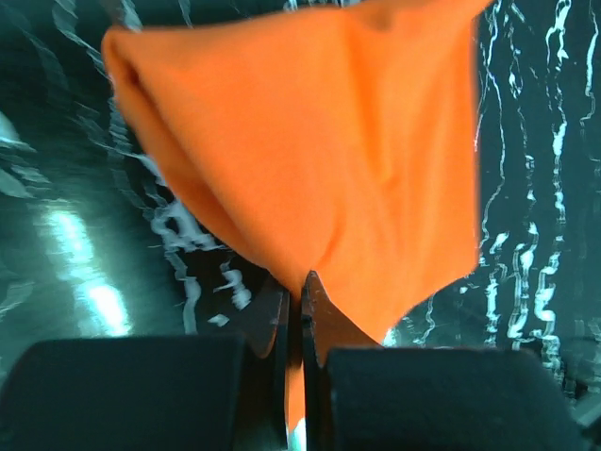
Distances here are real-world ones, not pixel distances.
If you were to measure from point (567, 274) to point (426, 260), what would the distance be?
223 mm

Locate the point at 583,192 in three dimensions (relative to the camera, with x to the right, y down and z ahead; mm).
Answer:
(274, -32, 351)

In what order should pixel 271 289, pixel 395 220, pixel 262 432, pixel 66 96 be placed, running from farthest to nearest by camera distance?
pixel 395 220, pixel 66 96, pixel 271 289, pixel 262 432

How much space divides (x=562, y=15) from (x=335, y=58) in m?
0.223

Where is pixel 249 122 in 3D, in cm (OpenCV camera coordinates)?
(-2.2, -4.5, 15.9)

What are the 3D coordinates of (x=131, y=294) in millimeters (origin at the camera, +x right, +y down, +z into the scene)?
(-95, 39, 206)

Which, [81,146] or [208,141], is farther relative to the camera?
[81,146]

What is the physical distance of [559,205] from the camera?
0.341 meters

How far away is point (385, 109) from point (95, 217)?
6.56 inches

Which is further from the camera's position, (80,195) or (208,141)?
(80,195)

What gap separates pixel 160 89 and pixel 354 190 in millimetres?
108

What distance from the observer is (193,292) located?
221 millimetres

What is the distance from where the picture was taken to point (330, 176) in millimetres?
187

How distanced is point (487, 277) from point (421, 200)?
138 millimetres

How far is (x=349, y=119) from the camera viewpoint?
19.7 cm

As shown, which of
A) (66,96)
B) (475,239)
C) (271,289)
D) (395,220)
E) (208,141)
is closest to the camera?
(271,289)

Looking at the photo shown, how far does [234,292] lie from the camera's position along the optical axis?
23.1 centimetres

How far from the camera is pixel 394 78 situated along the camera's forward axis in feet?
0.678

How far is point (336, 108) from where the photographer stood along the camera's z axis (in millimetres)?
191

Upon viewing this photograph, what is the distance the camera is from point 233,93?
15.5 centimetres

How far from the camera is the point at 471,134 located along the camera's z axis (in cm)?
26.8

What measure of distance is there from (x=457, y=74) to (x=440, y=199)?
0.084m

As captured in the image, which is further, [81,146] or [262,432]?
[81,146]
